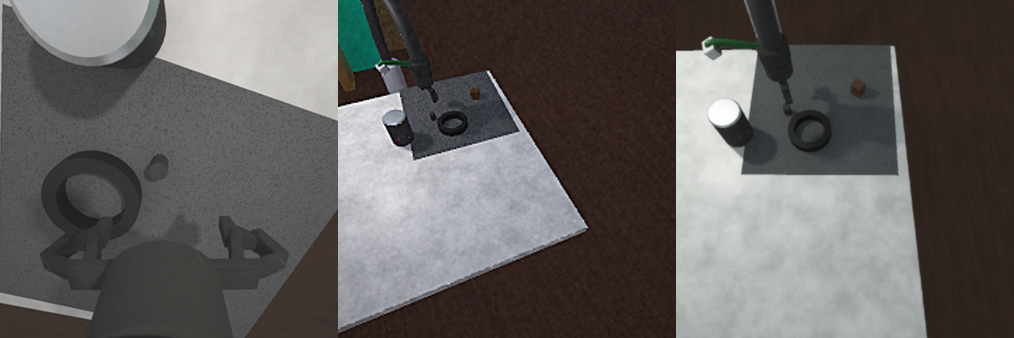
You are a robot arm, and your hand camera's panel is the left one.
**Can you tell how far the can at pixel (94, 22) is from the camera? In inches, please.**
4.2 in

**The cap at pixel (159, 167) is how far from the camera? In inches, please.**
8.9 in

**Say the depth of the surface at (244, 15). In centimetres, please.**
19.5 cm

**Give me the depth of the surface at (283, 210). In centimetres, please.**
27.6 cm

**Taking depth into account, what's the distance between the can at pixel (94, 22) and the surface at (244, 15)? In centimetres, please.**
15.1 cm

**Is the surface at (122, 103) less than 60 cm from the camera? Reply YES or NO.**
YES

